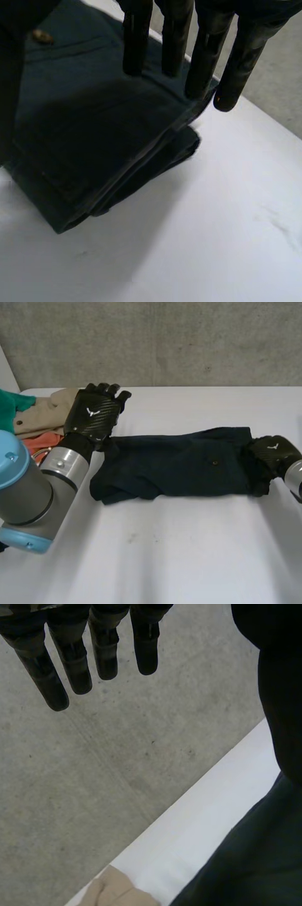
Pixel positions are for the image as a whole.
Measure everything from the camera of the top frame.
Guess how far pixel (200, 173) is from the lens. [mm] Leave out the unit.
244
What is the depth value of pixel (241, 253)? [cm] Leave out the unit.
19
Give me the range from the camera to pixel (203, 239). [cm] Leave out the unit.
18
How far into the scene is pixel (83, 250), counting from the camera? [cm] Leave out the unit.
13
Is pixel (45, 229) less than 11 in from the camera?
Yes.
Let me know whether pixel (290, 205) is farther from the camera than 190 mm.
Yes.
